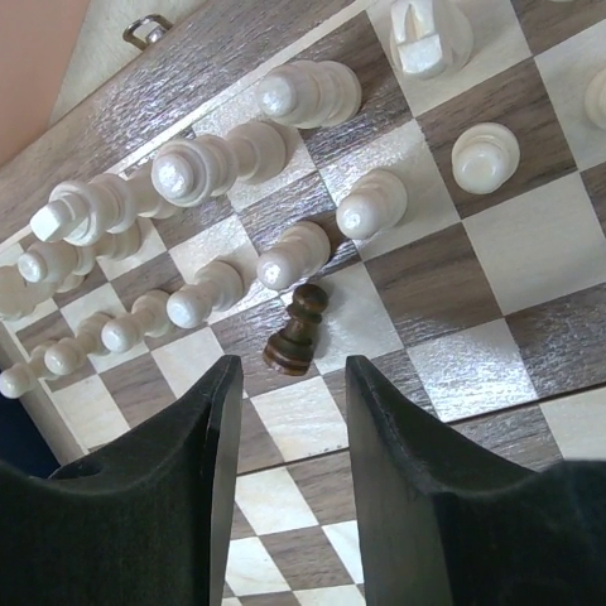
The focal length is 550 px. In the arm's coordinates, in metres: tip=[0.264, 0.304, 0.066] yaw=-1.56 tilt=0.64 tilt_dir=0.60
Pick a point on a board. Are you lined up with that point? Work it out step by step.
Board: at (581, 308)
Going straight down, the gripper lands at: (323, 335)
Error right in the picture ~ 0.070 m
Error up in the picture ~ 0.016 m
Picture right, in the arm's axes = (cos(yaw), sin(yaw)) = (cos(-1.56), sin(-1.56)) = (0.011, -1.000)
Picture up, in the arm's axes = (-sin(yaw), cos(yaw)) = (1.000, 0.011)
Move = error right * picture right + error up * picture up = 0.070 * (0.011, -1.000) + 0.016 * (1.000, 0.011) = (0.017, -0.070) m
Goal = tip + move = (0.264, 0.304) + (0.017, -0.070) = (0.281, 0.234) m
Distance to move = sqrt(0.017**2 + (-0.070)**2) = 0.072 m
Lined up (within 0.02 m)? 0.072 >= 0.02, so no
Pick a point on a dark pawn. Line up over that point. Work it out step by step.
Dark pawn: at (291, 344)
Going straight down, the gripper lands at: (323, 335)
Error right in the picture ~ -0.008 m
Error up in the picture ~ -0.001 m
Picture right, in the arm's axes = (cos(yaw), sin(yaw)) = (cos(-1.56), sin(-1.56)) = (0.011, -1.000)
Picture up, in the arm's axes = (-sin(yaw), cos(yaw)) = (1.000, 0.011)
Move = error right * picture right + error up * picture up = -0.008 * (0.011, -1.000) + (-0.001) * (1.000, 0.011) = (-0.001, 0.008) m
Goal = tip + move = (0.264, 0.304) + (-0.001, 0.008) = (0.263, 0.312) m
Distance to move = sqrt((-0.001)**2 + 0.008**2) = 0.008 m
Lined up to begin with (within 0.02 m)? 0.008 < 0.02, so yes
